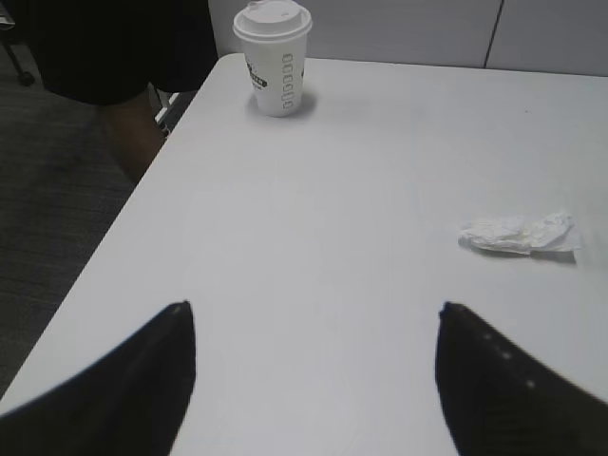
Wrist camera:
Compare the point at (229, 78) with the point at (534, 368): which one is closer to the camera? The point at (534, 368)
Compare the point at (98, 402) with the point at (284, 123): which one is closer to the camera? The point at (98, 402)
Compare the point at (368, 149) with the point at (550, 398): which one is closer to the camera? The point at (550, 398)
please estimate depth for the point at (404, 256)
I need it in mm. Approx. 450 mm
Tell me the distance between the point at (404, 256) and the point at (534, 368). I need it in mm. Approx. 367 mm
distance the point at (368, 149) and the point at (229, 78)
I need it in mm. Approx. 252 mm
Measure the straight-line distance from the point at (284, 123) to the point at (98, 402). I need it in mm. Approx. 550 mm
